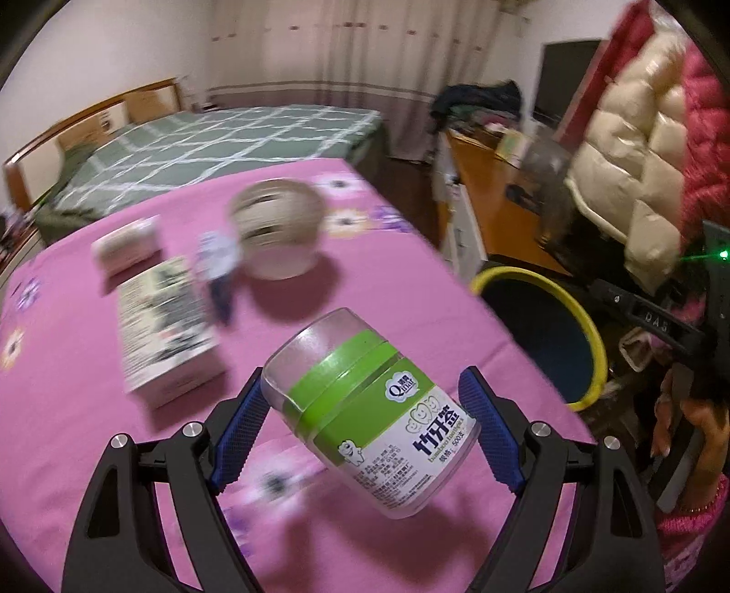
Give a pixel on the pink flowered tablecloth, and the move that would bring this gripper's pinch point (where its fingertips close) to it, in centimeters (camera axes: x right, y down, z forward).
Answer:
(387,283), offset (2.4, -5.0, 13.0)

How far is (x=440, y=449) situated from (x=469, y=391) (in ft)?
0.10

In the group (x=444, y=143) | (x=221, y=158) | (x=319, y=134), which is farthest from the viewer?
(x=444, y=143)

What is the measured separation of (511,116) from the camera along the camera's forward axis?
5.104ft

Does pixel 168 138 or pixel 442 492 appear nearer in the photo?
pixel 442 492

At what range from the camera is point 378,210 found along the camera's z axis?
0.34 metres

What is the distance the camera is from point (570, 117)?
454 millimetres

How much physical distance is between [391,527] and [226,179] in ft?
1.44

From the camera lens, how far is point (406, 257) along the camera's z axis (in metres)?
0.29

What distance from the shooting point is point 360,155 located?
117.5 centimetres

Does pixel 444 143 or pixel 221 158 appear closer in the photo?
pixel 221 158

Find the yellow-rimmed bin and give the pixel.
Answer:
[588, 347]

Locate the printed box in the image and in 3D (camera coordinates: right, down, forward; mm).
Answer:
[165,328], at (-138, 20, 162)

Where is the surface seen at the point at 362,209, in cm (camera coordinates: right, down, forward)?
(0.0, -11.4, 34.1)

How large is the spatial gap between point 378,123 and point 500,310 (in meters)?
1.68

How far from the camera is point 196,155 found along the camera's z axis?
3.266ft

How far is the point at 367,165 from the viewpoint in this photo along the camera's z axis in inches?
52.47

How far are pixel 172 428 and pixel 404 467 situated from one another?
0.16 metres

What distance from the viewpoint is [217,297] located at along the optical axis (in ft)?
0.64

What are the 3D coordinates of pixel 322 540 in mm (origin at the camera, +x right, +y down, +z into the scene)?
(-22, 135, 114)
